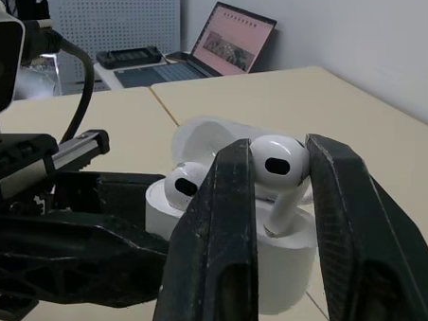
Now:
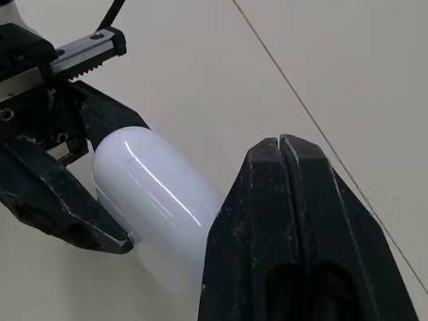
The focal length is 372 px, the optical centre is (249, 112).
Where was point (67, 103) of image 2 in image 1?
moved
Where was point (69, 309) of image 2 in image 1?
out of view
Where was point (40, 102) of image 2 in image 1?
moved
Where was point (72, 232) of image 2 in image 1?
on the gripper
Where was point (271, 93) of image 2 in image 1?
hidden
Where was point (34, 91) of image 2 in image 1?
moved
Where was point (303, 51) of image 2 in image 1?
hidden
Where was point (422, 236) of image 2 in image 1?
out of view
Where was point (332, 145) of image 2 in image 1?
hidden
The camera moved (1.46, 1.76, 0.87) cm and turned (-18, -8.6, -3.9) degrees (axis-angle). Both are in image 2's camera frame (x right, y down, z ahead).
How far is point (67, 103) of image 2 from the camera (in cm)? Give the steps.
Same point in image 1: it moved, so can't triangulate
Depth by eye: about 15.5 cm
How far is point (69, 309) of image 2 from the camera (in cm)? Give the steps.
Same point in image 1: out of view, so can't triangulate
Depth by eye: about 22.2 cm
